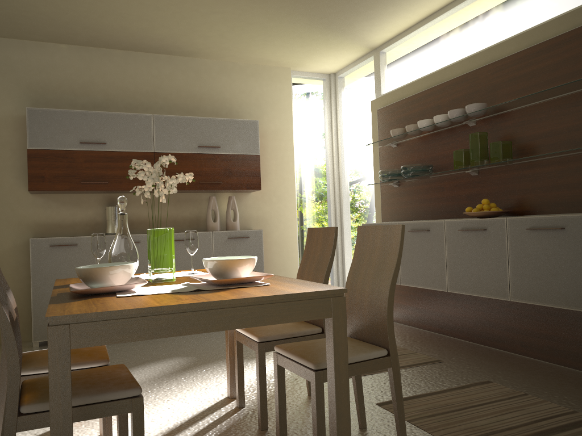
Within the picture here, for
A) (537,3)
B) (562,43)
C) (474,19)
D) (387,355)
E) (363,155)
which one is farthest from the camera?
(363,155)

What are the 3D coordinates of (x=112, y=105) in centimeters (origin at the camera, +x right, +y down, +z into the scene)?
(-189, -120, 534)

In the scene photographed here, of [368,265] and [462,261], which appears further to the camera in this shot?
[462,261]

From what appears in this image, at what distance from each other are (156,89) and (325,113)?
2.16m

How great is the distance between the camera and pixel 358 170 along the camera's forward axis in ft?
19.9

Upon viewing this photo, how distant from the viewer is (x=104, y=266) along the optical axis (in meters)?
2.13

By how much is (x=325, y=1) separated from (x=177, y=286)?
3.30 metres

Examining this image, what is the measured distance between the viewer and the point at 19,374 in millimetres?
1641

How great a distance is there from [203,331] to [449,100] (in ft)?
11.5

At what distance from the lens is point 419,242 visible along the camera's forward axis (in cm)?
428

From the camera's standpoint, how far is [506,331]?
3.89 metres

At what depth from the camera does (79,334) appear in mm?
1489

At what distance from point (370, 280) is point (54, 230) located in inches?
152

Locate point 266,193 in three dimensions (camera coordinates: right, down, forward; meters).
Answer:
(-0.30, -0.29, 6.02)

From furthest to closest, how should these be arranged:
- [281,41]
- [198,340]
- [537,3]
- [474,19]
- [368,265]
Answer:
[281,41] → [198,340] → [474,19] → [537,3] → [368,265]

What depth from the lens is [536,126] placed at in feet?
11.8

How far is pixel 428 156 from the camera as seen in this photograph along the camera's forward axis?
4667 mm

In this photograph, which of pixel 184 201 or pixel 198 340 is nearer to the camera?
pixel 198 340

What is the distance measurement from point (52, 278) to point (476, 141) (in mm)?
3948

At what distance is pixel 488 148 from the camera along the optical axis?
13.1 ft

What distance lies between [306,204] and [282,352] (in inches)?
164

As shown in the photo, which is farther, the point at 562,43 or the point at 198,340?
the point at 198,340

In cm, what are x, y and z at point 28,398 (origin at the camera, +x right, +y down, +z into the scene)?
(-89, 61, 171)
